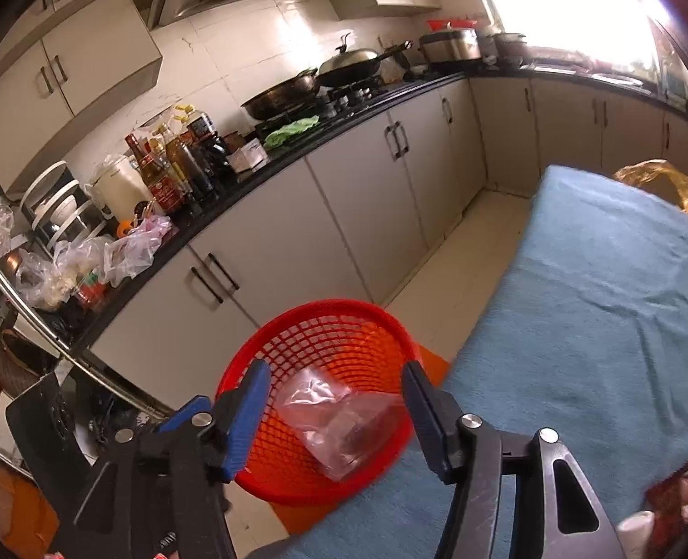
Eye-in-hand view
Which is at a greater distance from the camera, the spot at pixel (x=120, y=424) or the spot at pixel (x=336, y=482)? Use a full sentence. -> Given the spot at pixel (x=120, y=424) and the spot at pixel (x=336, y=482), the farther one from the lens is the spot at pixel (x=120, y=424).
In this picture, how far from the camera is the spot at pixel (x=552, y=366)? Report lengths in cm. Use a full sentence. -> Looking through the camera, the spot at pixel (x=552, y=366) is about 15.9 centimeters away.
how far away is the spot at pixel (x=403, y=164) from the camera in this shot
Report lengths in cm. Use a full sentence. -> The camera is separated from the spot at pixel (x=403, y=164) by 98.1 centimeters.
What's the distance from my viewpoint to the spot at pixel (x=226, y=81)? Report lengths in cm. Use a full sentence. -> The distance between the lens and the spot at pixel (x=226, y=81) is 89.7 centimeters.
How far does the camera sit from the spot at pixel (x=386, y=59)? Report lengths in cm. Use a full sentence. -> From where the picture was taken, the spot at pixel (x=386, y=59) is about 118.5 centimeters away.
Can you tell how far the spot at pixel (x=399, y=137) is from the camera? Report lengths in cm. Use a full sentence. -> Seen from the camera, the spot at pixel (x=399, y=137) lies at a depth of 91.9 centimeters.
